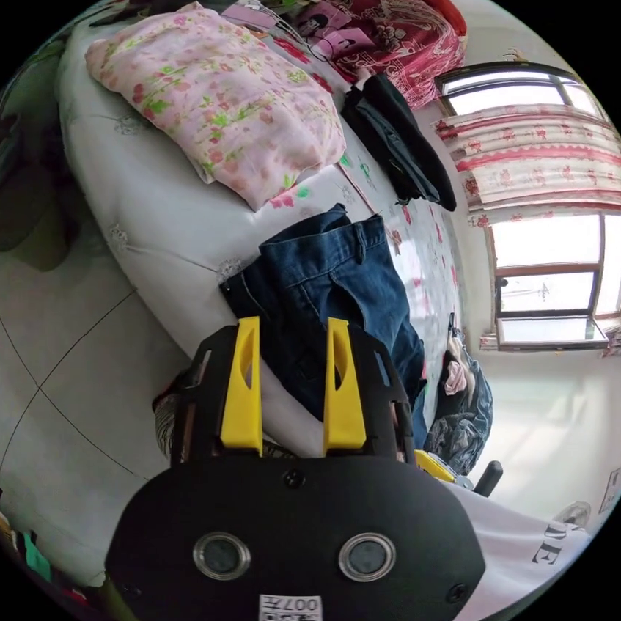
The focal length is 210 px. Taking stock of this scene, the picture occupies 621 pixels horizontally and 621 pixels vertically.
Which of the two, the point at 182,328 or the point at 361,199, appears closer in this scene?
the point at 182,328

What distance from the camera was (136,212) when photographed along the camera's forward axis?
0.503 feet

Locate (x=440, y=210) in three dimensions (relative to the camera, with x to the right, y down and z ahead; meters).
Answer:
(1.334, -1.030, 1.738)

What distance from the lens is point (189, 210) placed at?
18.7 cm

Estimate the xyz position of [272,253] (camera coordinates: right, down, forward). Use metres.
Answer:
(-0.040, -0.061, 0.211)

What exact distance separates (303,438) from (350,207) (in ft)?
1.585

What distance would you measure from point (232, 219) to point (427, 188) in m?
0.787

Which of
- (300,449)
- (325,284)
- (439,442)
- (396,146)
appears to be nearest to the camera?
(325,284)

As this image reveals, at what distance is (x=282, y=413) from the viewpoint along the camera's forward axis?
276 millimetres

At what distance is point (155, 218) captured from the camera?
165 millimetres

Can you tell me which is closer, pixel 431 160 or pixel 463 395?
pixel 431 160

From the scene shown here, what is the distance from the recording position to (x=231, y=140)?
6.52 inches

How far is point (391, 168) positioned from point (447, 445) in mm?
1492

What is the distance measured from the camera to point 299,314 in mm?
223

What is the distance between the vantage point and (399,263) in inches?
25.01

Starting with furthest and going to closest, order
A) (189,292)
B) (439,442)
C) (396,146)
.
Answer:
(439,442) → (396,146) → (189,292)

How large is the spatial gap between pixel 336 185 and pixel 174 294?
1.288 ft

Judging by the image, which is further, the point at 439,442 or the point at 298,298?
the point at 439,442

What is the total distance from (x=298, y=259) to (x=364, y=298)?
0.152 m

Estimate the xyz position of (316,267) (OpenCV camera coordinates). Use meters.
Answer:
(0.007, -0.053, 0.247)

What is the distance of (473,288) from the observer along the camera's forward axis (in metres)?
2.255

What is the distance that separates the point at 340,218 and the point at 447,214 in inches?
92.81

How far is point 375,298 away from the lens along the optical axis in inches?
14.51
